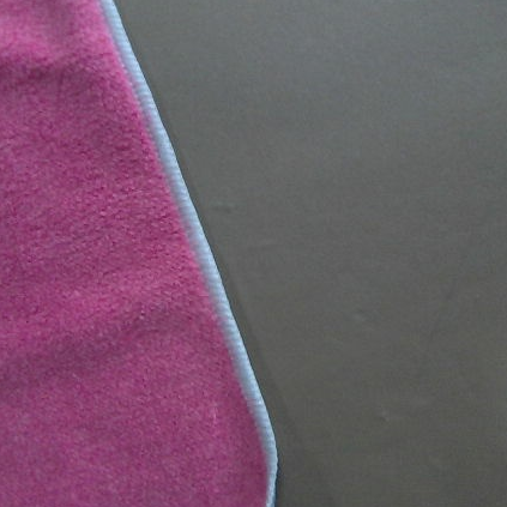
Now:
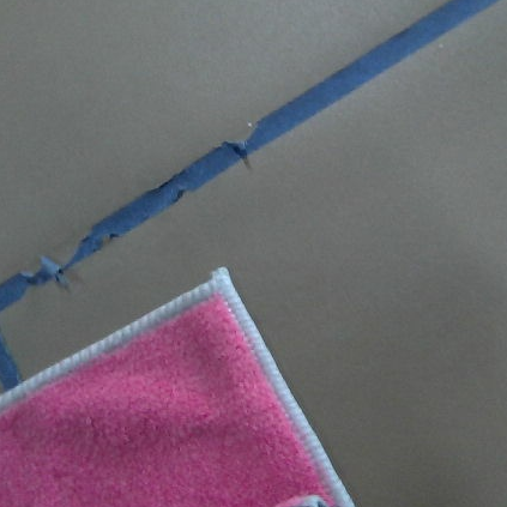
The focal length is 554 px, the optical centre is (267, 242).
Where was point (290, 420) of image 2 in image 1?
[125, 69]
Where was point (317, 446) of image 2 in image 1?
[147, 95]
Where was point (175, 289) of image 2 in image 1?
out of view
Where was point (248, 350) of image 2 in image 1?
[94, 1]
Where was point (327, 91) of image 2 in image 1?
out of view
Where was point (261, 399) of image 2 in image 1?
[99, 45]
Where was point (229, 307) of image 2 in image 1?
out of view
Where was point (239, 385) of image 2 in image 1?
[79, 30]
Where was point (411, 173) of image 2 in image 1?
out of view
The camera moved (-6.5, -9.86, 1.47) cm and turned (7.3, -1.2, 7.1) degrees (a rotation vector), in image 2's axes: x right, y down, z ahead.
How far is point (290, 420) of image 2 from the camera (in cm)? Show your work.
In image 1: (125, 69)
Lens distortion: small
With the camera's turn undone = (125, 69) rotated by (-7.3, 1.2, -7.1) degrees = (126, 162)
Parallax in y = 162 − 420 = -258 px
Pixels from centre = 162 − 242 = -80 px
Depth = (focal length × move down − pixels from centre × move ahead) / parallax = (554 × (-9.86) − (-80) × 1.47) / (-258) = (-5462.44 − (-117.6)) / (-258) = -5344.84 / (-258) = 20.7 cm
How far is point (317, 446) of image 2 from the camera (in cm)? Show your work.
In image 1: (147, 95)
Lens distortion: small
With the camera's turn undone = (147, 95) rotated by (-7.3, 1.2, -7.1) degrees = (149, 183)
Parallax in y = 183 − 446 = -263 px
Pixels from centre = 183 − 242 = -59 px
Depth = (focal length × move down − pixels from centre × move ahead) / parallax = (554 × (-9.86) − (-59) × 1.47) / (-263) = (-5462.44 − (-86.73)) / (-263) = -5375.71 / (-263) = 20.4 cm
